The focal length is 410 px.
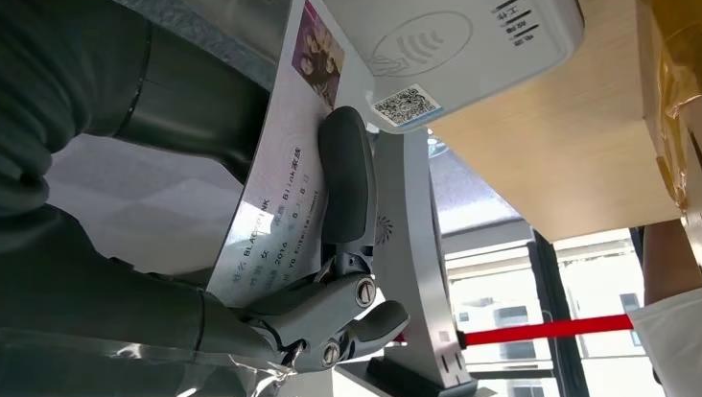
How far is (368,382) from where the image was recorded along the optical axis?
1.067 metres

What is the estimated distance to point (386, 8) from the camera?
4.84 inches

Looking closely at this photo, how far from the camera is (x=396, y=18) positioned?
127 millimetres

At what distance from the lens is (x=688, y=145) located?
0.461 ft

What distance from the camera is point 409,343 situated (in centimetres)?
117.6

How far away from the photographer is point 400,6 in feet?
0.402

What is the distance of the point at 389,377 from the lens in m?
1.097

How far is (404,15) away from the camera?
0.126 meters
